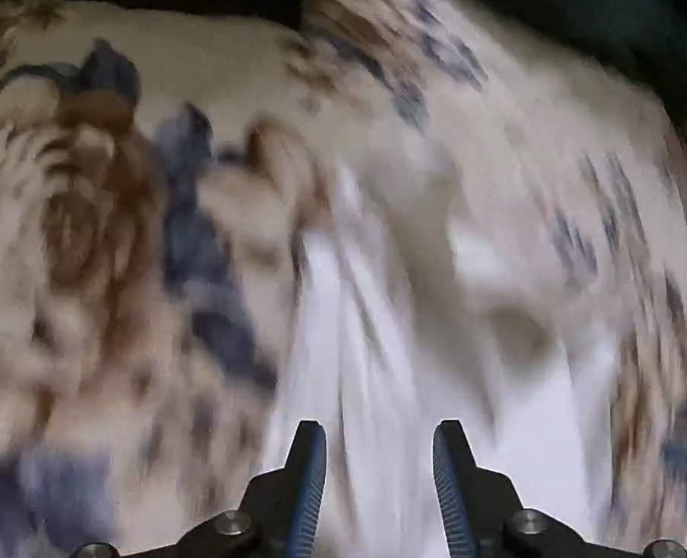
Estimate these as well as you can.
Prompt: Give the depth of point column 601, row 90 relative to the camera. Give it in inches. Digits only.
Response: 19.8

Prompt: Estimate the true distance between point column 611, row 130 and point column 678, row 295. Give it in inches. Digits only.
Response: 8.6

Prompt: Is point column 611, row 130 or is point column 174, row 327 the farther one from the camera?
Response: point column 611, row 130

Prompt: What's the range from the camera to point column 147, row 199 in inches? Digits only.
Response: 9.1

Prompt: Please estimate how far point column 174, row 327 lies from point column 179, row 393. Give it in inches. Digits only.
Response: 1.3

